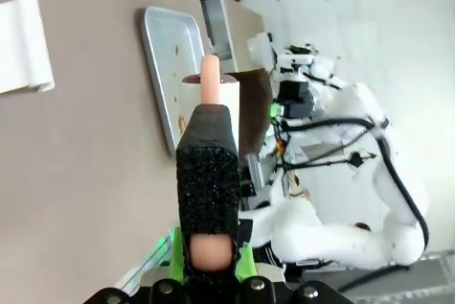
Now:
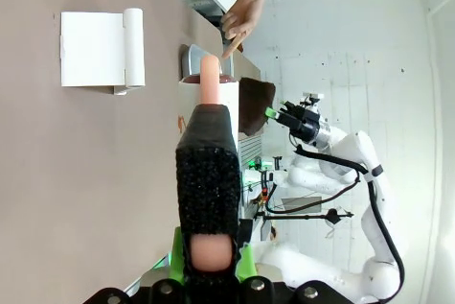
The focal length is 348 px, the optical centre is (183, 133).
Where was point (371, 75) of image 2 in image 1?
[378, 7]
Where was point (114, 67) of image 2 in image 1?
[15, 67]
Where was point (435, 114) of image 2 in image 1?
[450, 42]
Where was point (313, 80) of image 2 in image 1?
[319, 17]
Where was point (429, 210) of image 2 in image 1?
out of view
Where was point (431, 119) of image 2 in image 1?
[446, 47]
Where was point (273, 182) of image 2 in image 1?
[287, 133]
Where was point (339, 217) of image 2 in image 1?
[362, 159]
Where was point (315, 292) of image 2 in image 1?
on the gripper
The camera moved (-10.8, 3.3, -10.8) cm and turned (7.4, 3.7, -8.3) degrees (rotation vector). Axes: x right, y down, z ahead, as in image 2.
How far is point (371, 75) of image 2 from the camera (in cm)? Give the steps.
Same point in image 1: (378, 7)
Lens distortion: too large to triangulate
Estimated depth: about 347.8 cm
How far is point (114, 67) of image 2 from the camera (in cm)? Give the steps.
Same point in image 1: (15, 67)
Lens distortion: too large to triangulate
Estimated depth: about 45.6 cm
